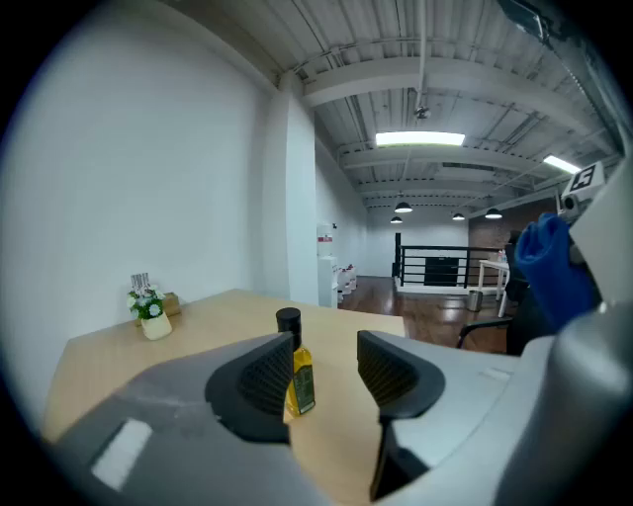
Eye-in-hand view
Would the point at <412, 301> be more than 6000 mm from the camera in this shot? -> No
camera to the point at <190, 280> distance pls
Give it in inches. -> 25.2
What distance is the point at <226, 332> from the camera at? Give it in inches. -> 16.6
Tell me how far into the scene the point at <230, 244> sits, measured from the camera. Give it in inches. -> 34.8
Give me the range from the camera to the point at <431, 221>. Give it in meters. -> 3.905
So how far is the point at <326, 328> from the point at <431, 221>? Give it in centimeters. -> 500.6
